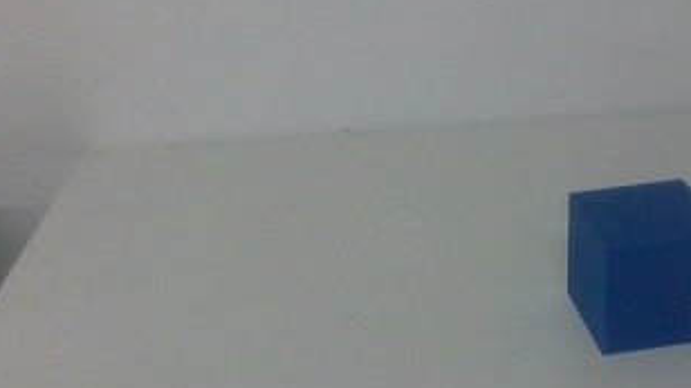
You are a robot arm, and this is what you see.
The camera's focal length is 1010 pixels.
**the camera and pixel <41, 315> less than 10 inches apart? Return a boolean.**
False

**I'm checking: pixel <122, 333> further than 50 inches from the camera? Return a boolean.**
False

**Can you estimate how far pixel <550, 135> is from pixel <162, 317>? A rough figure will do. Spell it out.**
Eleven inches

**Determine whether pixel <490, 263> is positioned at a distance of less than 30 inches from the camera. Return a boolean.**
True

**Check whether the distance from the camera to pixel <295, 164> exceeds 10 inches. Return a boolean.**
True

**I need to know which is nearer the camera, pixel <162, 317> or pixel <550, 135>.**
Pixel <162, 317>

